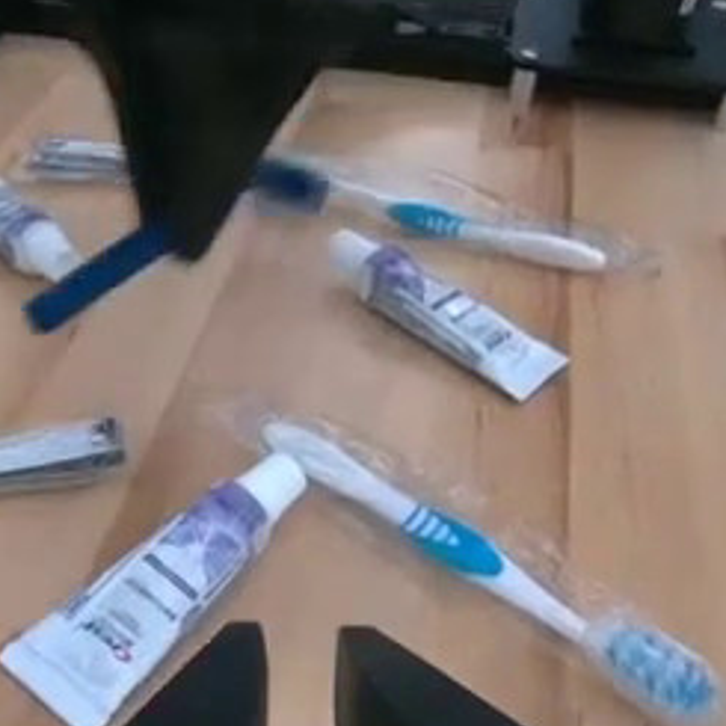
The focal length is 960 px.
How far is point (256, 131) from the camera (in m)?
0.287
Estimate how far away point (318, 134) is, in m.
0.487
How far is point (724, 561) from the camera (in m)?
0.292
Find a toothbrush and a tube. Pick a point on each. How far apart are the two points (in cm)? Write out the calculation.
Toothbrush: at (644, 662), depth ≈ 24.5 cm
Tube: at (93, 650), depth ≈ 25.9 cm
Gap in the image plane ≈ 14.3 cm
Depth gap = 25.9 − 24.5 = 1.4 cm
Distance = √(gap in the image plane² + depth gap²) = √(14.3² + 1.4²) = 14.4 cm
